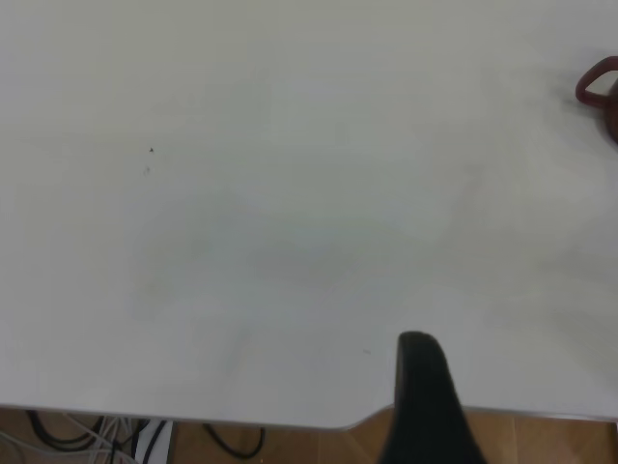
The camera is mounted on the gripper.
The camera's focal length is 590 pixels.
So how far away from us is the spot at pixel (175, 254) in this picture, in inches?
19.1 in
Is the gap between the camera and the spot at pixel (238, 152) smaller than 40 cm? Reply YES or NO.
NO
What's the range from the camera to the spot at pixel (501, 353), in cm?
47.6 cm
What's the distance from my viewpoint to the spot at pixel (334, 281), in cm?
48.7 cm
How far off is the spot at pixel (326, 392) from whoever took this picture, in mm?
453 mm
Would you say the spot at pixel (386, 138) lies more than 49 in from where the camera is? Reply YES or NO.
NO
